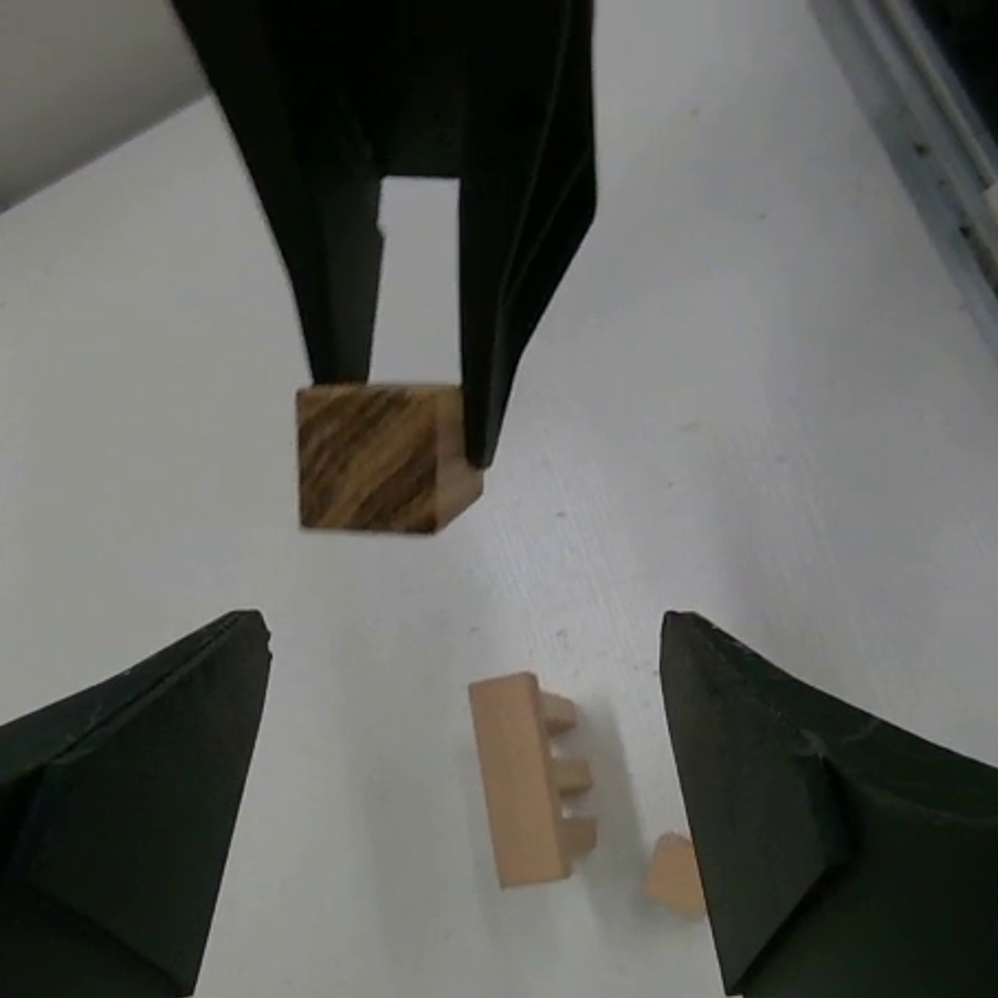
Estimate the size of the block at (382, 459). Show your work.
Physical size: about 3.6 cm
Endpoints: (300, 459), (464, 459)
Apparent size = 464 - 300 = 164 px
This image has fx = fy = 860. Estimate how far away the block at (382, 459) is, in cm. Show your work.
Distance = focal length * physical size / apparent size = 860 * 3.6 / 164 = 18.9 cm
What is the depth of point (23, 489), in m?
0.647
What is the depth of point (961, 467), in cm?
43.0
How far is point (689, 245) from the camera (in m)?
0.510
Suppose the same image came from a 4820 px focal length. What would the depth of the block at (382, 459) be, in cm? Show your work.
Distance = focal length * physical size / apparent size = 4820 * 3.6 / 164 = 105.8 cm
